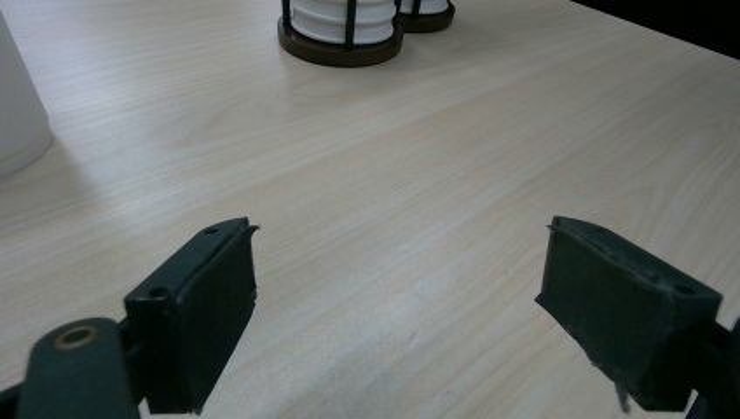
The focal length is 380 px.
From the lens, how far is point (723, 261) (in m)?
0.184

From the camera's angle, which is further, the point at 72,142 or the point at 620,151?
the point at 620,151

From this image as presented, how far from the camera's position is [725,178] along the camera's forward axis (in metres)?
0.235

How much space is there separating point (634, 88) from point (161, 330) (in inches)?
15.21

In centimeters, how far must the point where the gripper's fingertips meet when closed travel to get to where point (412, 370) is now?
5.3

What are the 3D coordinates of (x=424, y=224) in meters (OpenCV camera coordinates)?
(0.027, 0.007, 0.181)

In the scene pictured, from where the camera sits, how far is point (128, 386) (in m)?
0.049

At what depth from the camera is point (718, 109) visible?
30.7 centimetres

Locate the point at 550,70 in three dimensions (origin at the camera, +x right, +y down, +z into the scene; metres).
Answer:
(0.158, -0.120, 0.326)

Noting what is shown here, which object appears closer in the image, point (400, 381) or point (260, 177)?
point (400, 381)

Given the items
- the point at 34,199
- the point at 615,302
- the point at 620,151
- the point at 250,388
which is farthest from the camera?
the point at 620,151

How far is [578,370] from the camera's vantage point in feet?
0.445

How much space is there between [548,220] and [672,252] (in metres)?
0.061

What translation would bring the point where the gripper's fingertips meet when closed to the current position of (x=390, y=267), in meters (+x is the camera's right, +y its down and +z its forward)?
(-0.001, 0.018, 0.048)

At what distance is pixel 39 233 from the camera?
0.157m

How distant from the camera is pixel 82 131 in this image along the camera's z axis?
0.207 meters

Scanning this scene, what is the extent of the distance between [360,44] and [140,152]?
0.174 metres

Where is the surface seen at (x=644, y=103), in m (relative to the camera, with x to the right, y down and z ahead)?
(0.221, -0.084, 0.300)

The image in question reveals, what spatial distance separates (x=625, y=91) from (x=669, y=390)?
0.322m

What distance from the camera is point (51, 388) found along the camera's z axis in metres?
0.049

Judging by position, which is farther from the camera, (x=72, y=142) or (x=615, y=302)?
(x=72, y=142)

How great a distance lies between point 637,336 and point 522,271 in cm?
10.0

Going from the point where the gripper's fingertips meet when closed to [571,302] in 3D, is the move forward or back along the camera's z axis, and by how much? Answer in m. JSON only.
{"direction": "back", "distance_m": 0.026}

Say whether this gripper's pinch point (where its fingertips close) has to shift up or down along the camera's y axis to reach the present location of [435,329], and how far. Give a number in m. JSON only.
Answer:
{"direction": "down", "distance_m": 0.039}

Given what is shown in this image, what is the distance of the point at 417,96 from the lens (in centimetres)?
26.8

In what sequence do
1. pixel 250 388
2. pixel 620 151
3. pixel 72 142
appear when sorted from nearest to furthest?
pixel 250 388, pixel 72 142, pixel 620 151

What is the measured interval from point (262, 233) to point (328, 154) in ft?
0.215
